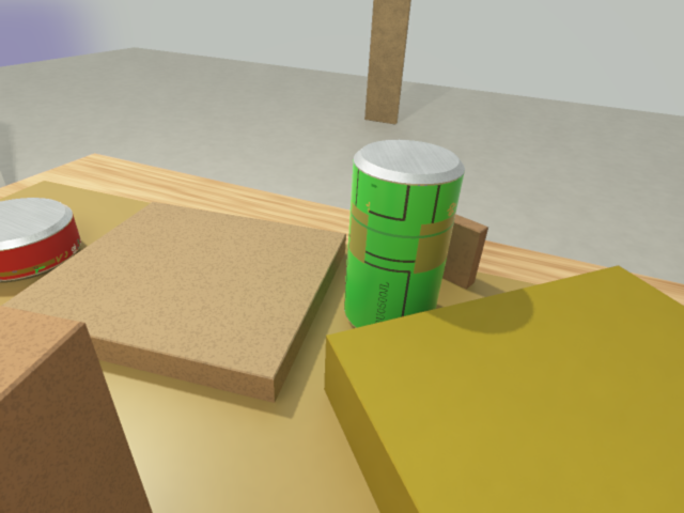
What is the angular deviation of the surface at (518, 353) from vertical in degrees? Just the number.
90
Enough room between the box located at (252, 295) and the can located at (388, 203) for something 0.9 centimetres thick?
yes
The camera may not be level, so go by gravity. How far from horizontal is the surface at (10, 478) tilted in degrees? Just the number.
90
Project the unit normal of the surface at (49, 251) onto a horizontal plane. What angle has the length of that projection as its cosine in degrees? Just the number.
0
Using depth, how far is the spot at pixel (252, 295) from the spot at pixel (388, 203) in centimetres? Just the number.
12.0
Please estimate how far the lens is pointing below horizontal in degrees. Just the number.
33
